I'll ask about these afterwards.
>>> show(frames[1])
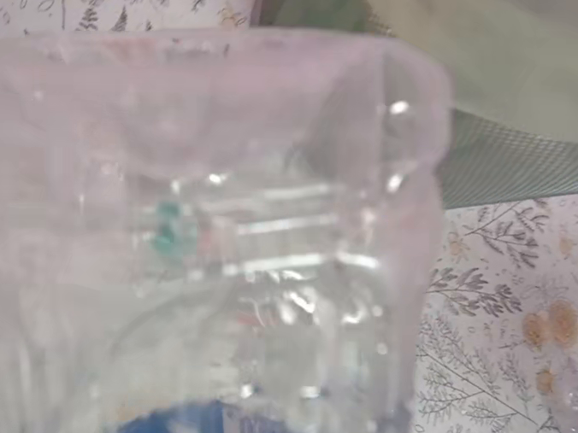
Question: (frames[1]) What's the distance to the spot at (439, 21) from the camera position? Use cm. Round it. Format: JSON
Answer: {"value_cm": 22}

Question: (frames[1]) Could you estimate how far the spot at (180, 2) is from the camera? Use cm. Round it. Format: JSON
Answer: {"value_cm": 38}

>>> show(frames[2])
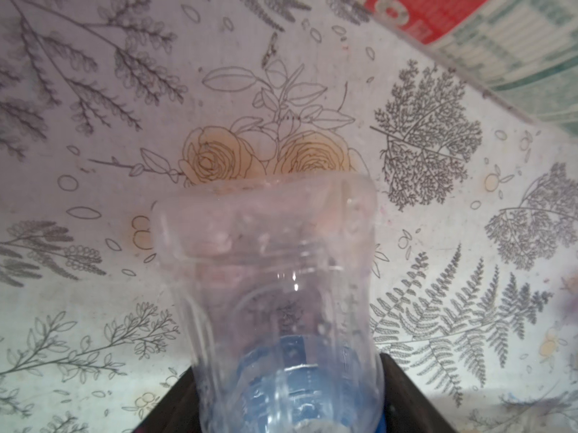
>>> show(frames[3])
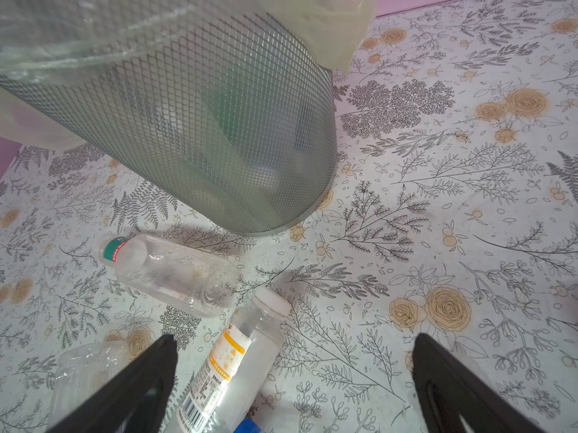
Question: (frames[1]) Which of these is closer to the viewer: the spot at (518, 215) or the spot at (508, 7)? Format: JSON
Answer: {"value": "spot at (508, 7)"}

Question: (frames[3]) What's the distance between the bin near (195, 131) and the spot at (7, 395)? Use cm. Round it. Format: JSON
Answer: {"value_cm": 46}

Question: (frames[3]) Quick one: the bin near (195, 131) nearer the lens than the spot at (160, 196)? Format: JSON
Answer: {"value": true}

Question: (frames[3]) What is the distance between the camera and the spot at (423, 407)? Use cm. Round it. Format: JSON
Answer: {"value_cm": 9}

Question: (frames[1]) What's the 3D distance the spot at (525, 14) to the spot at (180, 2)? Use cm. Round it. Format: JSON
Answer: {"value_cm": 25}

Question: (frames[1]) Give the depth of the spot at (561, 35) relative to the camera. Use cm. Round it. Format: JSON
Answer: {"value_cm": 19}

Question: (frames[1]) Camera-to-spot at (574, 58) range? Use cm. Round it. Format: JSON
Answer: {"value_cm": 19}

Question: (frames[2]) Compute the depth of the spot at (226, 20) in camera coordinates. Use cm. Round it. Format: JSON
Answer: {"value_cm": 9}

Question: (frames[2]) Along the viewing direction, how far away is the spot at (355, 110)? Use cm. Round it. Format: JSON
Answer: {"value_cm": 11}

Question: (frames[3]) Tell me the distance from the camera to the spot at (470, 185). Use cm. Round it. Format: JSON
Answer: {"value_cm": 28}

